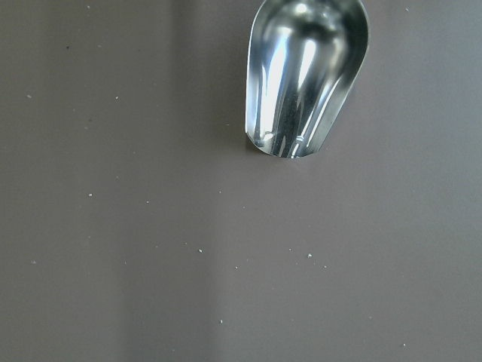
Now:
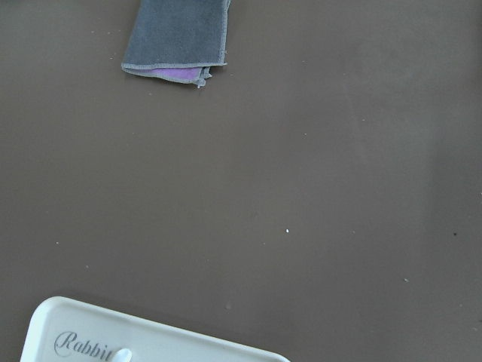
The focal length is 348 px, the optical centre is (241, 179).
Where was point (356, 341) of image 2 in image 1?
out of view
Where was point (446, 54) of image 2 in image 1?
out of view
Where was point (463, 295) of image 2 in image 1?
[71, 100]
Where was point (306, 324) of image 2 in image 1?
out of view
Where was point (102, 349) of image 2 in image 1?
out of view
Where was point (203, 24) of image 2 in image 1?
out of view
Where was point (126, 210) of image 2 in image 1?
out of view
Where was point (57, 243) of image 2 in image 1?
out of view
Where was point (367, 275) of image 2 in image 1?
out of view
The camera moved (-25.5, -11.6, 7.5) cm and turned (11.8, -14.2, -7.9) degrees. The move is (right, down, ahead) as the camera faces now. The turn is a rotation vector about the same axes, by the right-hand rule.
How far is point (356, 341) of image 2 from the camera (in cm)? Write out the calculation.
Same point in image 1: out of view, so can't triangulate
Depth by eye ≈ 30.7 cm
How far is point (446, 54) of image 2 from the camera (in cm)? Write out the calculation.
Same point in image 1: out of view, so can't triangulate
Depth by eye ≈ 34.1 cm
